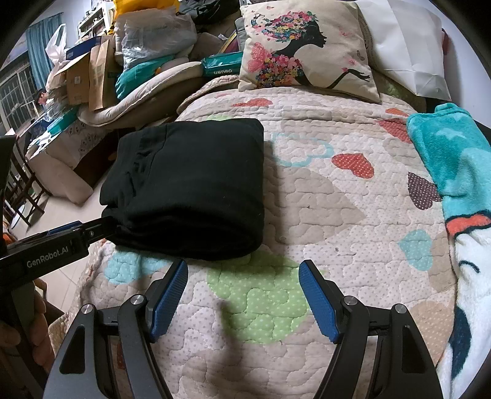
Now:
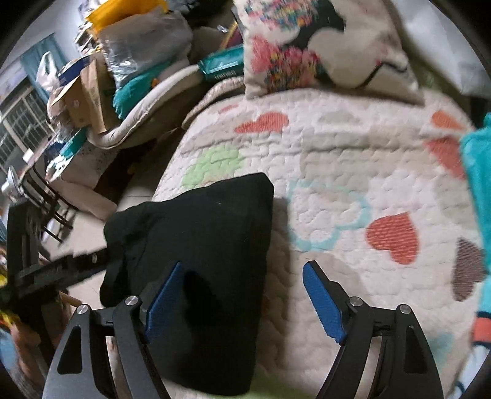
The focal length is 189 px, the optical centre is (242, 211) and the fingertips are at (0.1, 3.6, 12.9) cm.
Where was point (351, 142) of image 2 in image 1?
[319, 115]
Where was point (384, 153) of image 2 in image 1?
[343, 123]
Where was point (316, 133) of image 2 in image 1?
[293, 109]
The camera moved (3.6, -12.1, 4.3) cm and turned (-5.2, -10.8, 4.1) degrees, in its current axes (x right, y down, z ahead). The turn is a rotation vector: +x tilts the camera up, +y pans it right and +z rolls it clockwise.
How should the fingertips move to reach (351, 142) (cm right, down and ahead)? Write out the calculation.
Match in image 1: (319, 115)
Lens distortion: too large to triangulate
Estimated depth ≈ 20.3 cm
Right of the camera ≈ 14.1 cm
Down from the camera ≈ -8.9 cm
From the fingertips = (right, down, depth) − fingertips = (14.1, -8.9, 20.3) − (0.1, 3.6, 12.9) = (14.0, -12.5, 7.4) cm
Between the fingers? no
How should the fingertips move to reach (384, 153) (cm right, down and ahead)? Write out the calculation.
Match in image 1: (343, 123)
Lens distortion: too large to triangulate
Estimated depth ≈ 18.4 cm
Right of the camera ≈ 18.1 cm
Down from the camera ≈ -7.5 cm
From the fingertips = (right, down, depth) − fingertips = (18.1, -7.5, 18.4) − (0.1, 3.6, 12.9) = (18.0, -11.1, 5.5) cm
Between the fingers? no
